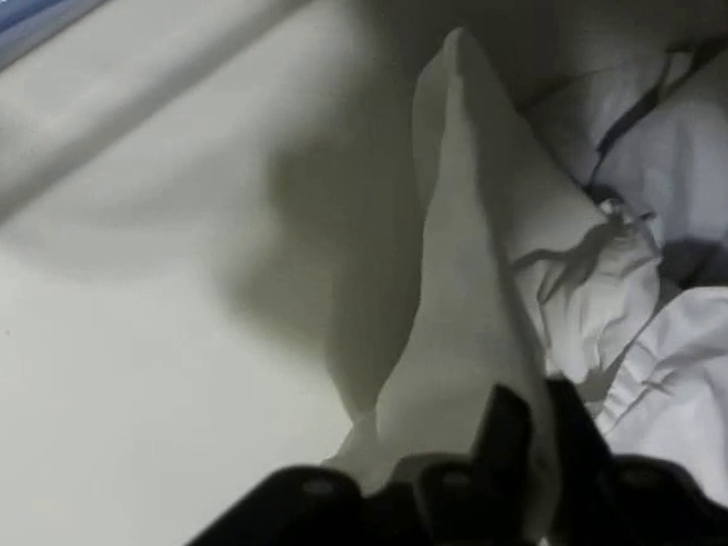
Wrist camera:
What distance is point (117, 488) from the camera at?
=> 43.1 cm
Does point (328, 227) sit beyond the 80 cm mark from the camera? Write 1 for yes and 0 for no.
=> 0
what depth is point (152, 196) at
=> 40.2 cm
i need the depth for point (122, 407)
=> 41.8 cm
